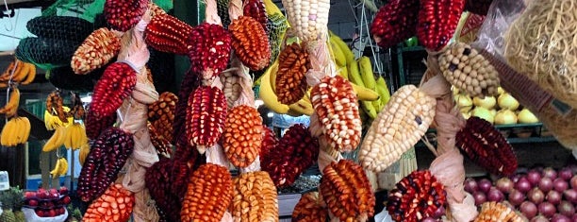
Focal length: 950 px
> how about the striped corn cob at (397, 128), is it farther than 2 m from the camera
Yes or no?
No
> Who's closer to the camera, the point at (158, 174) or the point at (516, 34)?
The point at (516, 34)
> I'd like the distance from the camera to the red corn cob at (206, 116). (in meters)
1.58 m
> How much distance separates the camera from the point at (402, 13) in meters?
1.62 m
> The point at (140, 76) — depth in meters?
1.77 m
